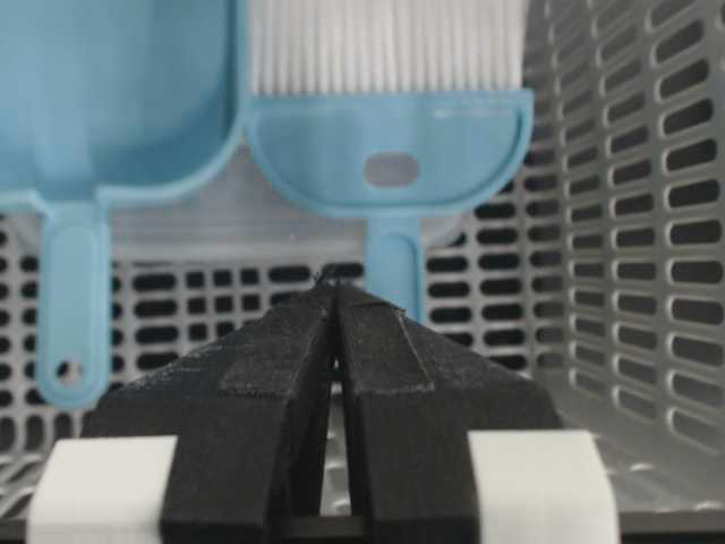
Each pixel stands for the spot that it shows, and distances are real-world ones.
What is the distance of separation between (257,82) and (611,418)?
0.226 metres

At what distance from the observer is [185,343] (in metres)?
0.386

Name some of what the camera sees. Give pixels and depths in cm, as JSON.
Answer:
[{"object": "dustpan", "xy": [114, 102], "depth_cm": 33.0}, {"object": "hand brush", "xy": [391, 170], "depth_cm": 32.3}]

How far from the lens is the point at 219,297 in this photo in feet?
1.288

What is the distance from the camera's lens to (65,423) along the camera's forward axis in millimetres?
379

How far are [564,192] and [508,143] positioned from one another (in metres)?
0.079

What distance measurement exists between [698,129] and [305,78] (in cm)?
16.6

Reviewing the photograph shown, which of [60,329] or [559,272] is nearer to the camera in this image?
[60,329]

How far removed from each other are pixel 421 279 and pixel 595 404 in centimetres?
11.5

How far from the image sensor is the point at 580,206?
373mm

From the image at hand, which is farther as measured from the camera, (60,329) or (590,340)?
(590,340)

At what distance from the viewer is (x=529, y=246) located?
402 mm

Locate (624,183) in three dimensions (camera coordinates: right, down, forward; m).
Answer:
(0.128, -0.039, 0.333)

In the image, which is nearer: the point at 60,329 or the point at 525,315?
the point at 60,329

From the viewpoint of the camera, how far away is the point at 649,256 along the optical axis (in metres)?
0.313

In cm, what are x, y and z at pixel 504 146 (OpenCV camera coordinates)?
(7.0, -5.4, 32.3)

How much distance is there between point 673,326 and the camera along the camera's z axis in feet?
0.962

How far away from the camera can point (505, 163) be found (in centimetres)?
32.0
